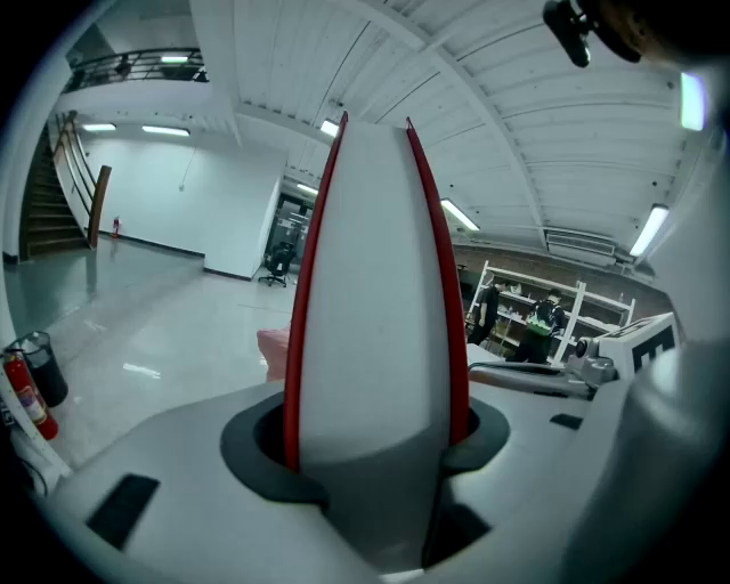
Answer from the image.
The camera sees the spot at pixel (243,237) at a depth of 3.04 meters.
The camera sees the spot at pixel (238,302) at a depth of 2.20 meters.
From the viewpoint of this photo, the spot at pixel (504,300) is 3.13 meters away.
